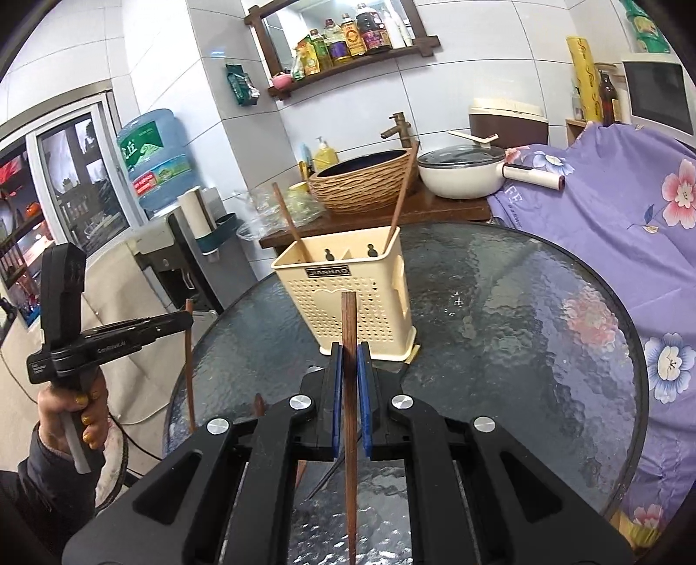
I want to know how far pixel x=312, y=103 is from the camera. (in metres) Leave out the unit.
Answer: 1.013
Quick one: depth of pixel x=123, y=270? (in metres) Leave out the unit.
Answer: 0.834
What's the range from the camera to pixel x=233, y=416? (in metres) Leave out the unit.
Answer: 0.320
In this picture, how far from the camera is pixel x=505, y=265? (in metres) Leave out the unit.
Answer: 0.420
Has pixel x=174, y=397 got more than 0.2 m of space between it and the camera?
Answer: Yes.
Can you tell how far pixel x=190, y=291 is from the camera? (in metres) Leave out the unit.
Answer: 0.990
